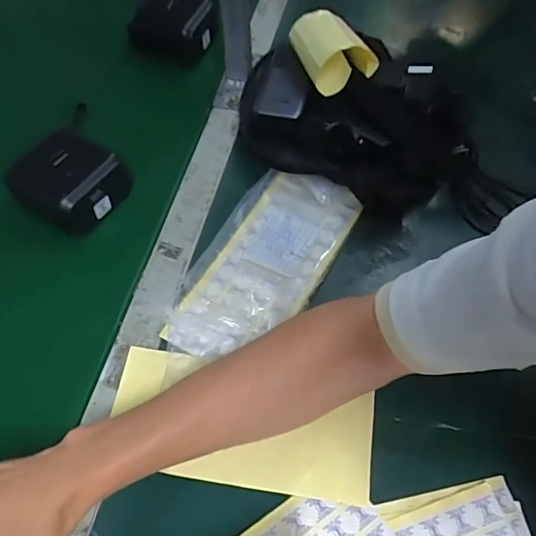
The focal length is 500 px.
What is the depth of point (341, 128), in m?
0.501
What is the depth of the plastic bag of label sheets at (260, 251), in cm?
47.2
